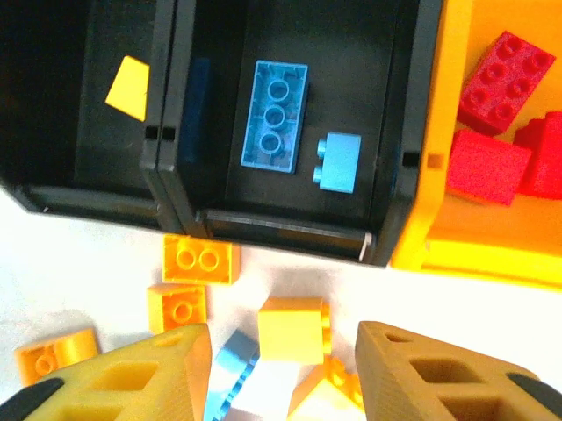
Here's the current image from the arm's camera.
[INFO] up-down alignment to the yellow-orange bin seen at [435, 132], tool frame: Up by 3.9 centimetres
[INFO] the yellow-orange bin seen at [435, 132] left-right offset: Right by 6.4 centimetres
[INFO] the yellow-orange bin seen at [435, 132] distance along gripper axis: 7.6 centimetres
